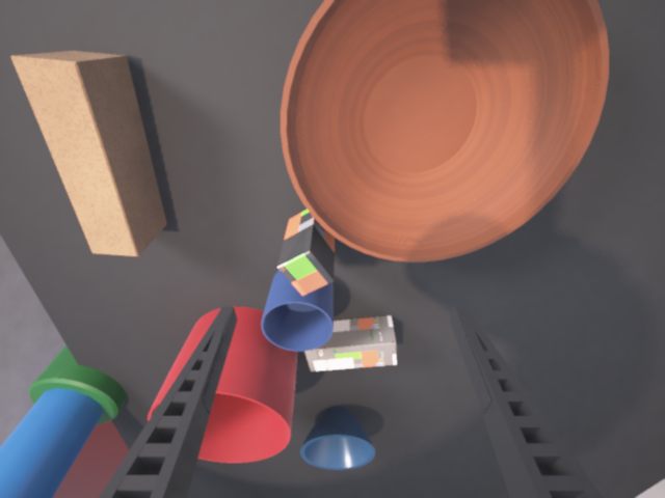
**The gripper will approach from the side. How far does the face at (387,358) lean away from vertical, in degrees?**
Approximately 90°

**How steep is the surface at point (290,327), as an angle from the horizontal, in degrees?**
Approximately 89°

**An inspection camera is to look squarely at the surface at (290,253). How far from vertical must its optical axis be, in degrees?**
Approximately 90°

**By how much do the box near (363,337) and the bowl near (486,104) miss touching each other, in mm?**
Approximately 92 mm

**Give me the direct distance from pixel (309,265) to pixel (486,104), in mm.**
Approximately 142 mm

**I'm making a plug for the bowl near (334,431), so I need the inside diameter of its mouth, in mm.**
Approximately 73 mm

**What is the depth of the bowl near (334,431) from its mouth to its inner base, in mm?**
Approximately 39 mm

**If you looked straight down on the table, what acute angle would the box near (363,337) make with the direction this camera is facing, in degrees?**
Approximately 81°

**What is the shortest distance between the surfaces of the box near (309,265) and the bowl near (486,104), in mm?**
Approximately 9 mm

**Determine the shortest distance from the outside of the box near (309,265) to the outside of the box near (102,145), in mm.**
Approximately 92 mm

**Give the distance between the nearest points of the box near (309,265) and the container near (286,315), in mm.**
Approximately 18 mm

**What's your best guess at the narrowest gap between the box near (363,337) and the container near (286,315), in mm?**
Approximately 18 mm

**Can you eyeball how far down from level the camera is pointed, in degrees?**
Approximately 56°

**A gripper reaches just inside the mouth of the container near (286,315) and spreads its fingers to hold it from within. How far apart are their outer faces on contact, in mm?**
Approximately 51 mm

